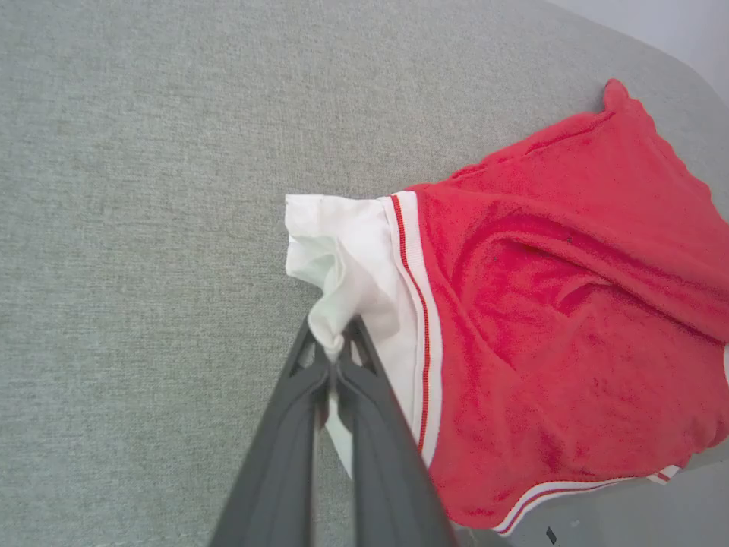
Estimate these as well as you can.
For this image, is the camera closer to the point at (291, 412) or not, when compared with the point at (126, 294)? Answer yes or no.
Yes.
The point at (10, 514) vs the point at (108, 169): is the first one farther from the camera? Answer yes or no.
No.
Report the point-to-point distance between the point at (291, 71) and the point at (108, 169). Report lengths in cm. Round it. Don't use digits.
Twelve centimetres.
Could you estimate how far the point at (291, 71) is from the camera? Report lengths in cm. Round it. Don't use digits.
Twenty-two centimetres.
